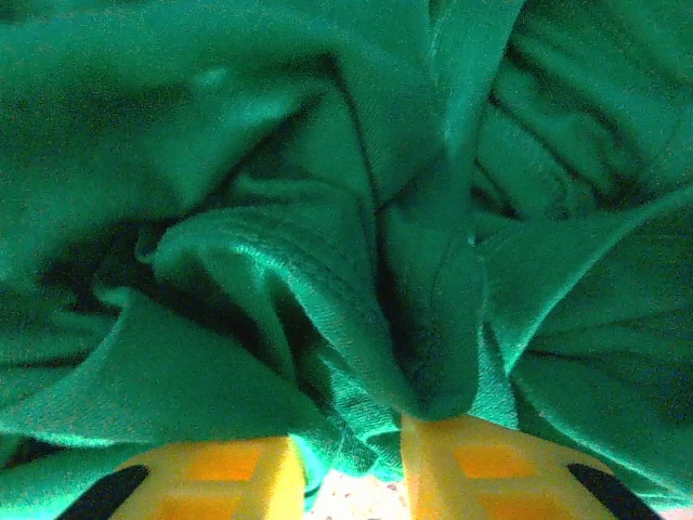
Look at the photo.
What depth does the camera see point (x=454, y=239) at, in inches? -> Depth: 3.8 in.
What depth does the camera see point (x=175, y=81) at, in inches? -> I'd say 3.5 in.
Give the depth of point (x=171, y=126) relative to the camera. Answer in inches. -> Estimated at 3.6 in.
How far is point (x=41, y=108) away from point (x=171, y=126), in inches? -> I get 0.9 in.
Which sits further from the lens, point (x=99, y=208) or point (x=478, y=206)? -> Point (x=478, y=206) is deeper.
